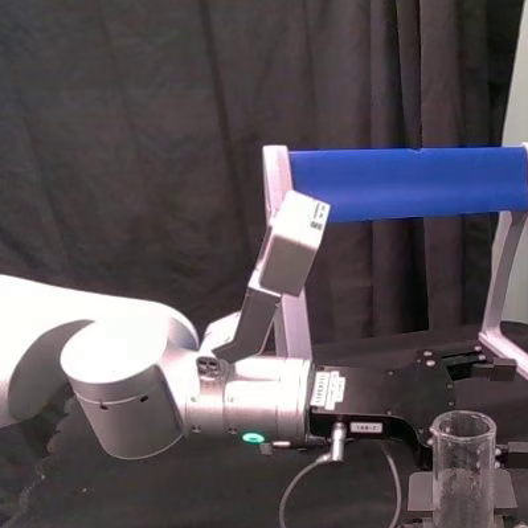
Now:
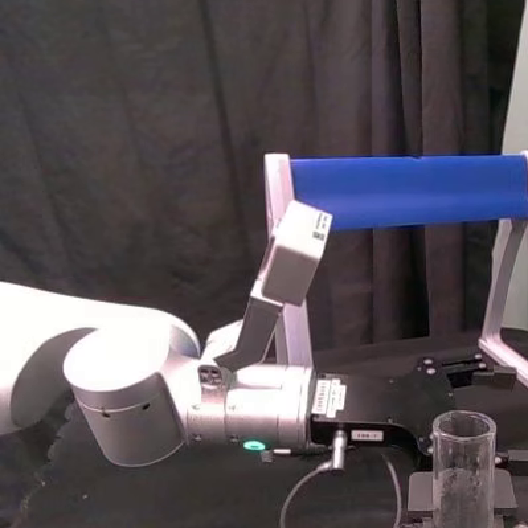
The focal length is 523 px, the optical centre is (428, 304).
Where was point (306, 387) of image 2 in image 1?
[305, 378]
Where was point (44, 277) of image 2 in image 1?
[43, 272]
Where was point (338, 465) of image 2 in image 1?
[337, 457]
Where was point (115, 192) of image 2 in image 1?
[114, 186]
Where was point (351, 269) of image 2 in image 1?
[350, 263]
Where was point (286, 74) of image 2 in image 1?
[285, 67]
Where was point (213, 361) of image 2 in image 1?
[211, 353]
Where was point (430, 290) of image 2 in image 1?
[430, 284]
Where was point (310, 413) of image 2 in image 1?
[309, 405]
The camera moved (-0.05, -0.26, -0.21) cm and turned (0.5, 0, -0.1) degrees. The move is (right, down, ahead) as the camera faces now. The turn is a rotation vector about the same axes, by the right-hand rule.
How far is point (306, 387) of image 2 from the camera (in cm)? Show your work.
Match in image 1: (305, 378)
Lens distortion: small
With the camera's turn undone = (305, 378) rotated by (-0.5, 0, 0.1) degrees = (305, 382)
Disparity in y = 382 − 387 = -5 px, too small to triangulate
Depth by eye ≈ 34.2 cm
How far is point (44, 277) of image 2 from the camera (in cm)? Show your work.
Match in image 1: (43, 272)
Lens distortion: too large to triangulate
Depth by eye ≈ 105.1 cm
